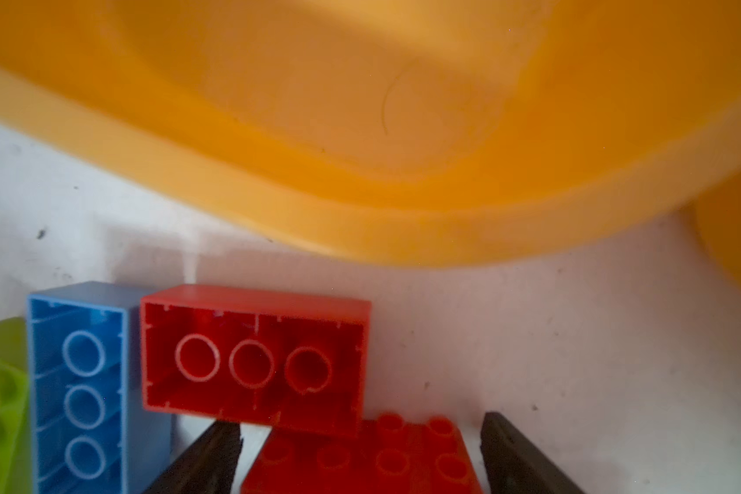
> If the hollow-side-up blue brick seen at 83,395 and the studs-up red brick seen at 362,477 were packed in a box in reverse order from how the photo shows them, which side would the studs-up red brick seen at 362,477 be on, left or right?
left
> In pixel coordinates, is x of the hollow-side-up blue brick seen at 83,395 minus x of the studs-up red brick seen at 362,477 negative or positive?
negative
